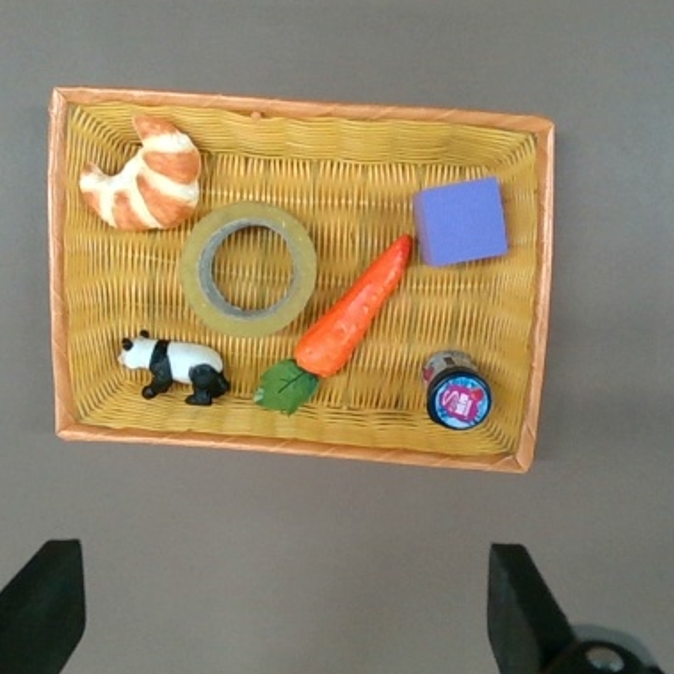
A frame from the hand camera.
The sideways and vertical offset from the gripper's axis to the tape seen at 223,223 is 76 mm left and 109 mm up.
To land the fingertips on the purple cube seen at 459,217, translate the gripper 111 mm right, 112 mm up and 381 mm forward.
The croissant seen at 155,191 is positioned to the gripper's left.
Lining up the fingers on the toy carrot seen at 326,347 means moving them 7 mm right and 6 mm up.
From the viewpoint of this photo, the toy carrot seen at 326,347 is 578 mm away.
The axial distance from the jaws to the tape seen at 223,223 is 405 mm.
Along the gripper's pointing direction, the croissant seen at 155,191 lies ahead of the fingertips by 406 mm.
